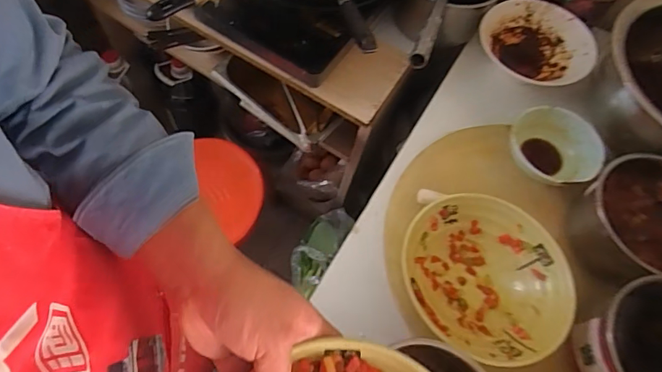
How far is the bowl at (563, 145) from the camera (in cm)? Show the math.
Endpoints: (509, 146), (605, 146)
True span ~ 14.0 cm
Span in pixels = 605 - 509 = 96 px
Focal length ~ 450 px
Depth = focal length * true span / span in pixels = 450 * 14.0 / 96 = 65.6 cm
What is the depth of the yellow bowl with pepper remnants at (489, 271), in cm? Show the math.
Endpoints: (403, 281), (574, 281)
True span ~ 21.1 cm
Span in pixels = 574 - 403 = 171 px
Depth = focal length * true span / span in pixels = 450 * 21.1 / 171 = 55.5 cm
